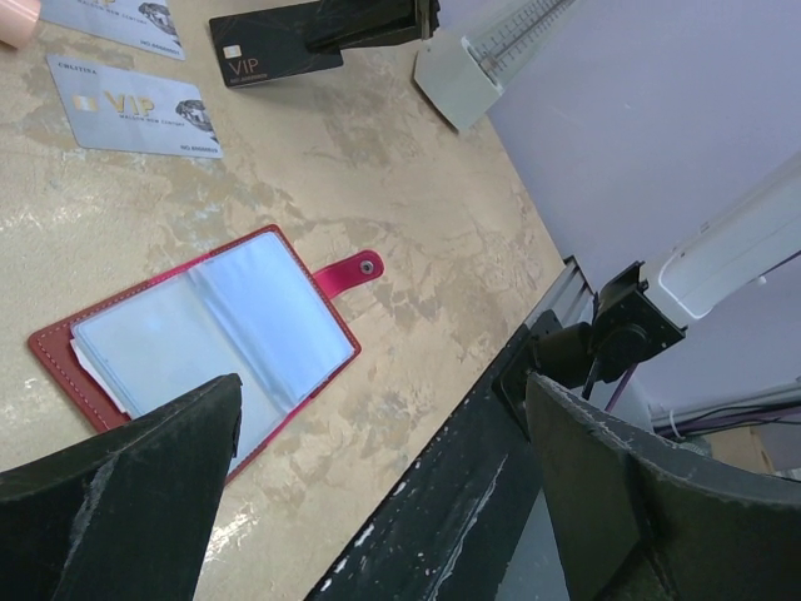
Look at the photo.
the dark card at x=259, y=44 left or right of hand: left
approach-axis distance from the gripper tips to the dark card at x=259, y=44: 28.3 centimeters
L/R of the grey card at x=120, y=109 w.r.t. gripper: left
